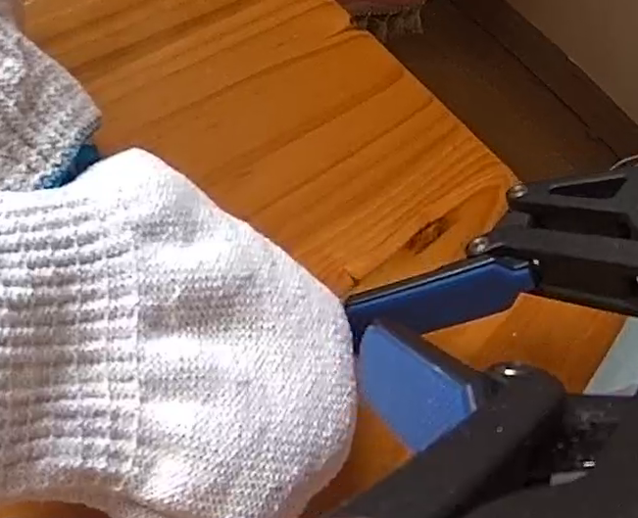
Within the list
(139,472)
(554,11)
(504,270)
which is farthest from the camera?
(554,11)

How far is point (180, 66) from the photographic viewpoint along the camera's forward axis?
0.867 ft

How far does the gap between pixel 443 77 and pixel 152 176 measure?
109.8cm

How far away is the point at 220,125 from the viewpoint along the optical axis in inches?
10.14

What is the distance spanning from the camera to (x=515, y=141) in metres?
1.219

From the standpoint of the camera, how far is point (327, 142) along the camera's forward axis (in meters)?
0.273

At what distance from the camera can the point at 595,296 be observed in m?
0.196

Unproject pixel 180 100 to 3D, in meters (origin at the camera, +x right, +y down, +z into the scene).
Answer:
(-0.049, -0.057, 0.256)

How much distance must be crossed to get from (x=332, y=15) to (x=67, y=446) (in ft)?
0.735

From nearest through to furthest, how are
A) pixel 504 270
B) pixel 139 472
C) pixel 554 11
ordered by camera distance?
pixel 139 472 → pixel 504 270 → pixel 554 11

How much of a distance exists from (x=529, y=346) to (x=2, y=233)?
191mm

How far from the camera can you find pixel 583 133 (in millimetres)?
1296

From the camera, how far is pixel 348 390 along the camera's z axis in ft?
0.634

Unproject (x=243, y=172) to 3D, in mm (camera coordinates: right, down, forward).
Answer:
(-26, -30, 252)

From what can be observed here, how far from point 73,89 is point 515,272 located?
140 mm

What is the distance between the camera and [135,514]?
16.7 centimetres

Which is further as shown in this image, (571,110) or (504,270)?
(571,110)

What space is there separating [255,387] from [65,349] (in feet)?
0.155

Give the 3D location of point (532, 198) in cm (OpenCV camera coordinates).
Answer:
(6.9, -1.7, 22.5)

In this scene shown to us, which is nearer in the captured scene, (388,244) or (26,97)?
(26,97)

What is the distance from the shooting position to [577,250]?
19.4 centimetres

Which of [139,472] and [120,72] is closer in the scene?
[139,472]

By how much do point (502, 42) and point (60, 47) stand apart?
1.199m
